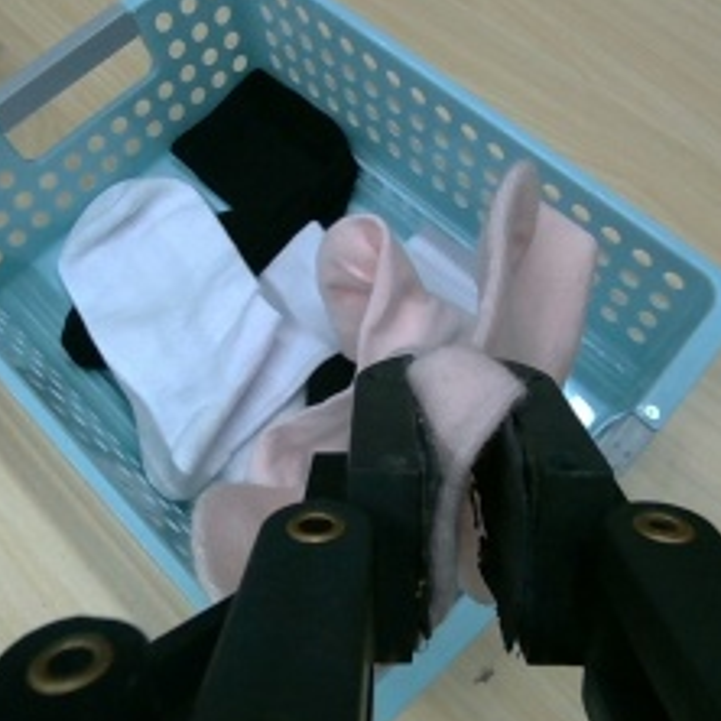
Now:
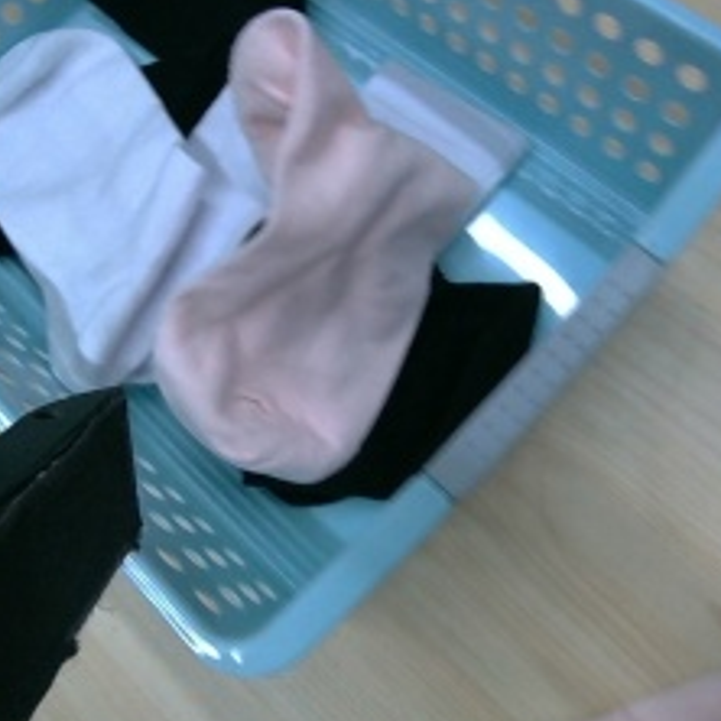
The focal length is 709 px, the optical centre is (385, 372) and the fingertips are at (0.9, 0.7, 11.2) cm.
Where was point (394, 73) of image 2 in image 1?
[431, 235]
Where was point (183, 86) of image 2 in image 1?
[257, 236]
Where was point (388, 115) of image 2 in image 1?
[425, 271]
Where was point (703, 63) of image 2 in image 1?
[682, 273]
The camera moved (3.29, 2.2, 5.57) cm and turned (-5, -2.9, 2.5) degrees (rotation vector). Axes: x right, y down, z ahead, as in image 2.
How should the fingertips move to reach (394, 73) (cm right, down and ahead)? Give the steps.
Match in image 1: (431, 235)
Lens distortion: small
Without the rotation = (431, 235) rotated by (5, 2.9, -2.5) degrees = (461, 166)
Disparity in y = 166 - 73 = 93 px
Pixels from centre = 166 - 372 = -206 px
Depth = (focal length * move down - pixels from centre * move ahead) / disparity = (709 * 2.2 - (-206) * 5.57) / 93 = (1559.8 - (-1147.42)) / 93 = 2707.22 / 93 = 29.1 cm
Right of the camera = (x - centre x) * depth / focal length = (394 - 385) * 29.1 / 709 = 0.4 cm
Down from the camera = (y - centre y) * depth / focal length = (73 - 372) * 29.1 / 709 = -12.3 cm
Offset = (right, down, depth) - fingertips = (0.4, -12.3, 29.1) - (0.9, 0.7, 11.2) = (-0.5, -13.0, 17.9) cm
Between the fingers? no
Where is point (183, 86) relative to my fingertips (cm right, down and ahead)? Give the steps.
Match in image 1: (257, 236)
Lens distortion: small
Without the rotation = (257, 236) rotated by (5, 2.9, -2.5) degrees = (284, 177)
Disparity in x = 284 - 183 = 101 px
Pixels from centre = 284 - 385 = -101 px
Depth = (focal length * move right - pixels from centre * move ahead) / disparity = (709 * 3.29 - (-101) * 5.57) / 101 = (2332.61 - (-562.57)) / 101 = 2895.18 / 101 = 28.7 cm
Right of the camera: about -8.2 cm
Down from the camera: about -11.7 cm
Offset = (right, down, depth) - fingertips = (-8.2, -11.7, 28.7) - (0.9, 0.7, 11.2) = (-9.1, -12.4, 17.5) cm
Between the fingers? no
